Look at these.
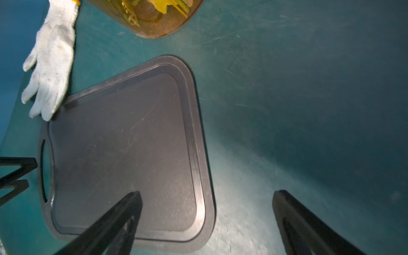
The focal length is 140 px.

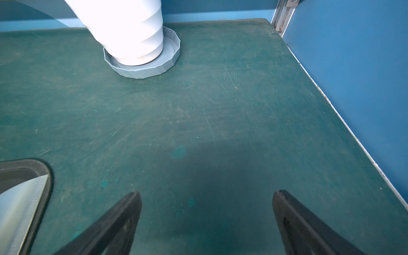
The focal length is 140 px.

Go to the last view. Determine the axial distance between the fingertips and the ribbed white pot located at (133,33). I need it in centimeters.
17.2 centimetres
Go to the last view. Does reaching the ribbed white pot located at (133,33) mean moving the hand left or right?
Left
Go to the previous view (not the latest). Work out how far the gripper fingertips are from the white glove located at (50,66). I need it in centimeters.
34.0 centimetres
